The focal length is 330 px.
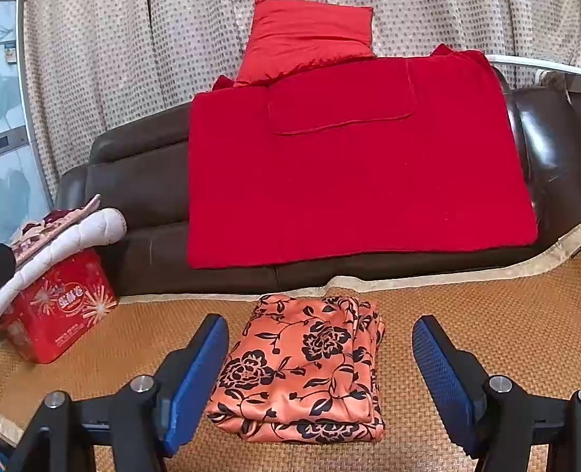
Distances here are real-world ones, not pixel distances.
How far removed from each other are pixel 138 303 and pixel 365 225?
592 millimetres

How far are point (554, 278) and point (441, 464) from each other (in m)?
0.459

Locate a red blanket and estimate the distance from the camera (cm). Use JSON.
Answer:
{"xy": [354, 169], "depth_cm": 74.3}

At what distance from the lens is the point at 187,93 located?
104.2 centimetres

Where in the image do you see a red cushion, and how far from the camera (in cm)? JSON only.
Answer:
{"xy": [306, 36], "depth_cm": 86.7}

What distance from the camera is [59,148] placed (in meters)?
1.178

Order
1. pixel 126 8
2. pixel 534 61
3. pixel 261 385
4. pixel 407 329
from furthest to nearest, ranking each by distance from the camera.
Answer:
1. pixel 126 8
2. pixel 534 61
3. pixel 407 329
4. pixel 261 385

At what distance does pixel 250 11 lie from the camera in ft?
3.046

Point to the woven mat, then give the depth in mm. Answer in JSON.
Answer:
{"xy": [551, 333], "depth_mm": 395}

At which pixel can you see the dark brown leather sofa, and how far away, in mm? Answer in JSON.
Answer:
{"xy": [142, 185], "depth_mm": 903}

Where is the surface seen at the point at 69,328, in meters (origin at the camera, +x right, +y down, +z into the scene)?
(-0.536, 0.221, 0.642)

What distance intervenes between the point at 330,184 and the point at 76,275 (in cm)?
67.1

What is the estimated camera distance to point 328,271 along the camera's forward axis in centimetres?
74.1

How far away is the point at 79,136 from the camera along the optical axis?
1146 millimetres

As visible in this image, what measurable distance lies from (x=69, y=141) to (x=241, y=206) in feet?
3.240

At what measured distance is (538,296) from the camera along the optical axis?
48.4 cm

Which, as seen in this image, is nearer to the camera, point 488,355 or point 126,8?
point 488,355

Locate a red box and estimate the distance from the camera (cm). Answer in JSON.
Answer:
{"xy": [57, 311], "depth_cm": 61.9}

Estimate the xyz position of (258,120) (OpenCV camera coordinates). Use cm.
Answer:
(-8.8, -30.1, 82.5)

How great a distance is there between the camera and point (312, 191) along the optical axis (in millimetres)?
764

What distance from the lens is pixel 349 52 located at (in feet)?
2.579

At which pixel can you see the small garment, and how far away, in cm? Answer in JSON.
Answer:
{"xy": [306, 370], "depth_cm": 39.5}
